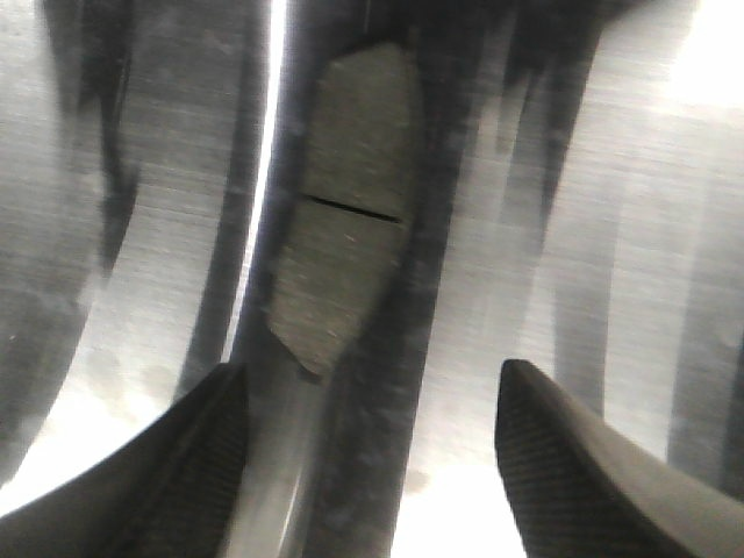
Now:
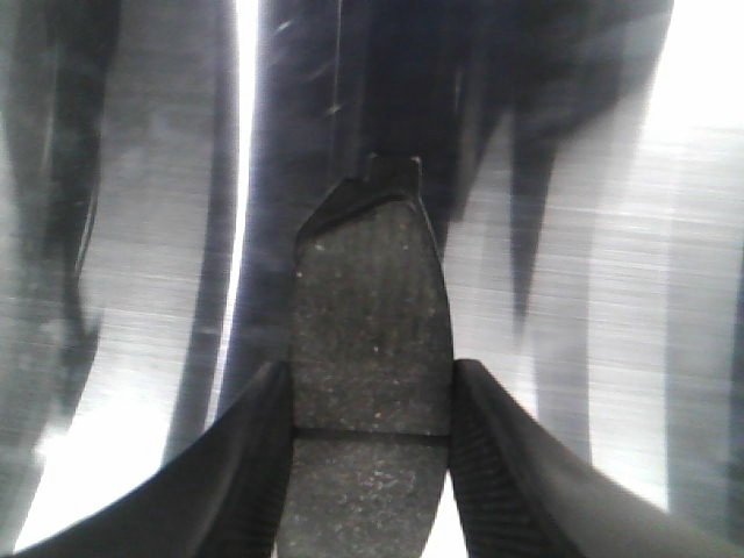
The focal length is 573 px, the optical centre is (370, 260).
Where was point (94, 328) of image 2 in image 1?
[132, 182]
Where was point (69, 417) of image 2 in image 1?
[108, 269]
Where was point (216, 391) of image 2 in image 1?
[244, 248]
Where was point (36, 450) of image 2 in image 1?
[77, 300]
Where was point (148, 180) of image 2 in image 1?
[185, 39]
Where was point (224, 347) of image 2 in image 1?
[252, 205]
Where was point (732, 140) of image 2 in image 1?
out of view
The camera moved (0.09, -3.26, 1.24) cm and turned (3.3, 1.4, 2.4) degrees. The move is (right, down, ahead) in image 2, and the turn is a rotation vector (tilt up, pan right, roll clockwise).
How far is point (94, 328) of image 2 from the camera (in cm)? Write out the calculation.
Match in image 1: (132, 182)
Lens distortion: small
Without the rotation = (132, 182) rotated by (-3.3, -1.4, -2.4) degrees = (114, 225)
Parallax in y = 225 - 328 = -103 px
Pixels from centre = 225 - 260 = -35 px
Depth = (focal length · move down - pixels from centre · move ahead) / parallax = (573 · (-3.26) - (-35) · 1.24) / (-103) = (-1867.98 - (-43.4)) / (-103) = -1824.58 / (-103) = 17.7 cm
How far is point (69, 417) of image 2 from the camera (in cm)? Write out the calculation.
Match in image 1: (108, 269)
Lens distortion: small
Without the rotation = (108, 269) rotated by (-3.3, -1.4, -2.4) degrees = (91, 314)
Parallax in y = 314 - 417 = -103 px
Pixels from centre = 314 - 260 = 54 px
Depth = (focal length · move down - pixels from centre · move ahead) / parallax = (573 · (-3.26) - 54 · 1.24) / (-103) = (-1867.98 - 66.96) / (-103) = -1934.94 / (-103) = 18.8 cm
